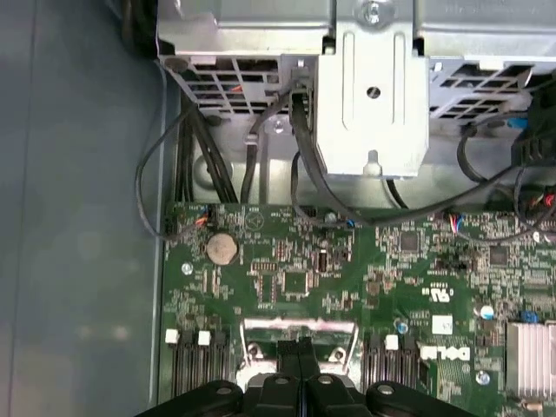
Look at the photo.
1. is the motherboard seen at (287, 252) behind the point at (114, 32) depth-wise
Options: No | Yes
Yes
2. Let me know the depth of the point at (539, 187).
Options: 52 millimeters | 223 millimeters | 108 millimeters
223 millimeters
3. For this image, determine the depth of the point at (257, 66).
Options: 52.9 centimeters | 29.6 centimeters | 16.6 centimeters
16.6 centimeters
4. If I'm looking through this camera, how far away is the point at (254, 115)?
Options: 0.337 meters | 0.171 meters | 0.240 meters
0.240 meters
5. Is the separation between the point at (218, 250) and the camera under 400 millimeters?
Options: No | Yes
Yes
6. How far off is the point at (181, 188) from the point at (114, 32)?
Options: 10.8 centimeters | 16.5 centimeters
10.8 centimeters
